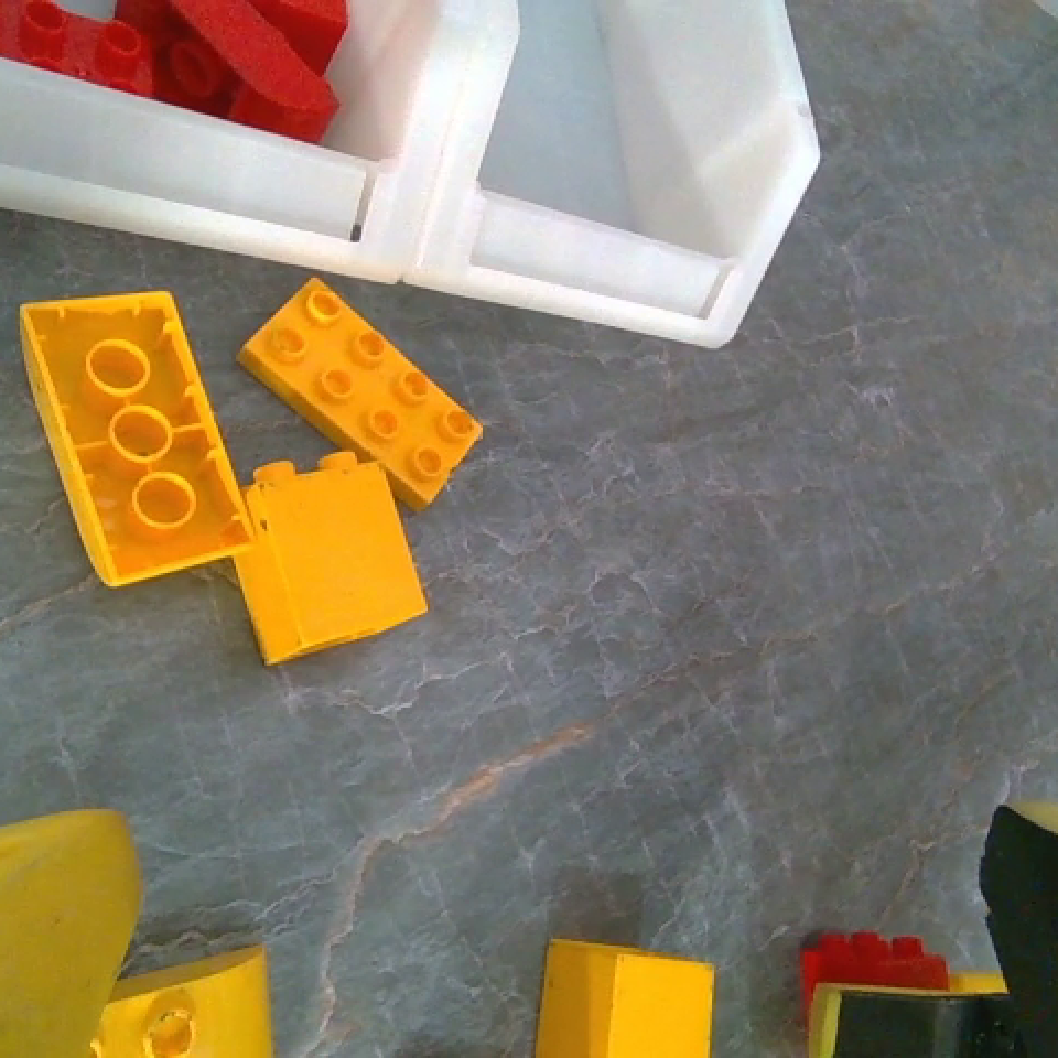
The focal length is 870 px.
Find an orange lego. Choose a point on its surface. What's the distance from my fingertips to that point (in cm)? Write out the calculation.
Where the fingertips would meet: pixel (553, 852), depth: about 9.4 cm
Orange lego: pixel (316, 353), depth: about 23.3 cm
Forward = object depth - fingertip depth = 23.3 - 9.4 = 13.9 cm
Right of the fingertips: about -6.2 cm
Down from the fingertips: about -8.2 cm
Straight-line distance = sqrt(forward^2 + right^2 + down^2) = sqrt(13.9^2 + (-6.2)^2 + (-8.2)^2) = 17.3 cm
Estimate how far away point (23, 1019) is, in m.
0.077
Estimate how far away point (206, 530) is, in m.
0.193
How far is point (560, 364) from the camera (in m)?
0.292
